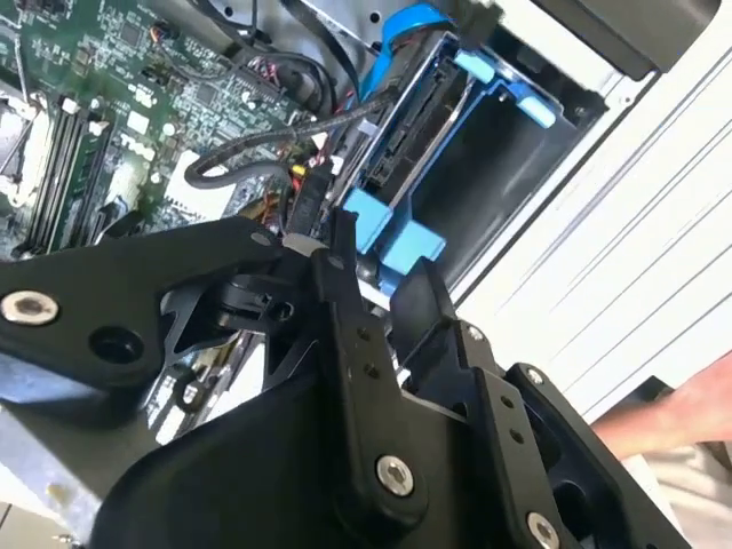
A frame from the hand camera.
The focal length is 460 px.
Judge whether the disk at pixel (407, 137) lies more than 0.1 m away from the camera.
Yes
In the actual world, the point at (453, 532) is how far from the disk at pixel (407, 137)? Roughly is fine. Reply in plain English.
Roughly 0.16 m.
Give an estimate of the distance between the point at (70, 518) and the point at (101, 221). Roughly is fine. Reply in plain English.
roughly 0.36 m
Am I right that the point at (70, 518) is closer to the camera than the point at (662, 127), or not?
Yes
